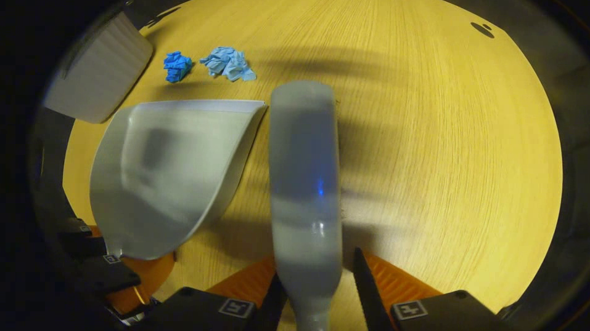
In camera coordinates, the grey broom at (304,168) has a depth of 3.7 in.
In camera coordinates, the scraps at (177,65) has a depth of 6.2 in.
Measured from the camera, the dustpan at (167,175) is 6.3 in away.
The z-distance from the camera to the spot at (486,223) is 4.0 in.
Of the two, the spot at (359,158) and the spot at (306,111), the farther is the spot at (359,158).
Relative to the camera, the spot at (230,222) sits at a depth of 5.6 in.
